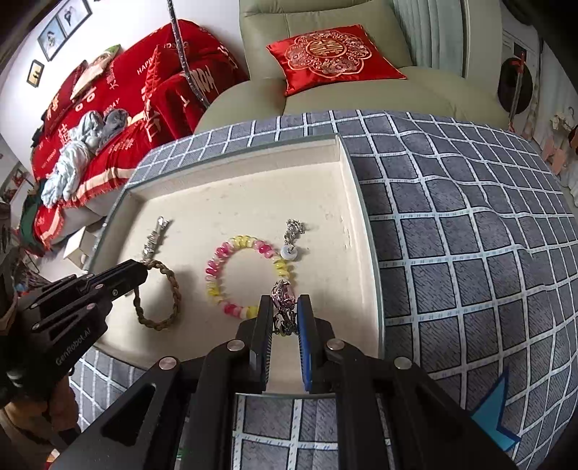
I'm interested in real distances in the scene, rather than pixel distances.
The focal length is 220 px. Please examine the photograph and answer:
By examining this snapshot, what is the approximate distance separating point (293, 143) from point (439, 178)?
0.510 ft

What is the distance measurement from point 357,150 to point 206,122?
1.604 feet

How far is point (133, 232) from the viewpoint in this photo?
0.805 feet

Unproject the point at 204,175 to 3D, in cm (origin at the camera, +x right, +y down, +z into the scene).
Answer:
(-9.1, -8.3, 24.0)

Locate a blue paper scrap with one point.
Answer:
[495,415]

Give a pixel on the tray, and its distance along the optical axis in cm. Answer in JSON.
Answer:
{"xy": [235, 152], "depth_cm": 21.8}

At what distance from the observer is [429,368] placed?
10.8 centimetres

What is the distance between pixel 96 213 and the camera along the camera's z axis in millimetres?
1055

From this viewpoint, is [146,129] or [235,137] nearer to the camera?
[235,137]

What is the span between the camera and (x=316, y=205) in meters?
0.20

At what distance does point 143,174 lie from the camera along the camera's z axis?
12.78 inches

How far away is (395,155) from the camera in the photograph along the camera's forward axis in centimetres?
20.7

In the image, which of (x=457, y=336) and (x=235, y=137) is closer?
(x=457, y=336)

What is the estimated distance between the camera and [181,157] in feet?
1.04

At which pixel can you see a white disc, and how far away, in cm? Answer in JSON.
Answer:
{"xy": [289, 255], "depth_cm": 16.6}

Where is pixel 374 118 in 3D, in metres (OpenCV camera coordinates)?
(0.124, -0.175, 0.247)

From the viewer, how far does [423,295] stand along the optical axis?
13.4 cm

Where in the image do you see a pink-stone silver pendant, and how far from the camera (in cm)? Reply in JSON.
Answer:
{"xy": [284, 296], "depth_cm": 12.9}

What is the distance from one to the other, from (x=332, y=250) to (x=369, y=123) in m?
0.20

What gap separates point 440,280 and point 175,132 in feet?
2.85

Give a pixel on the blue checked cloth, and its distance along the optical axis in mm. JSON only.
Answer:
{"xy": [469, 235], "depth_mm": 143}

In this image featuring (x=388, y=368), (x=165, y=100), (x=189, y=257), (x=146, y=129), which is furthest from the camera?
(x=146, y=129)
